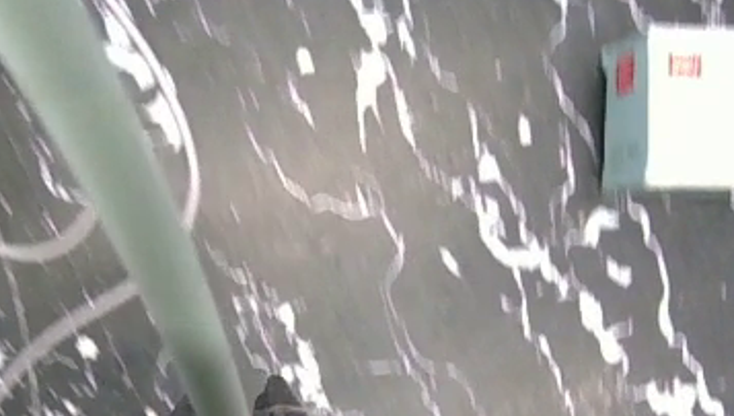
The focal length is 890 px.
1. Depth to point [447, 394], please.
Around 35.0 centimeters.
2. Depth to point [510, 233], please.
Around 35.9 centimeters.
3. Depth to point [338, 128], please.
Around 34.7 centimeters.
4. Depth to point [395, 104], please.
Around 35.3 centimeters.
5. Depth to point [153, 392], please.
Around 32.6 centimeters.
6. Depth to point [512, 112], please.
Around 36.2 centimeters.
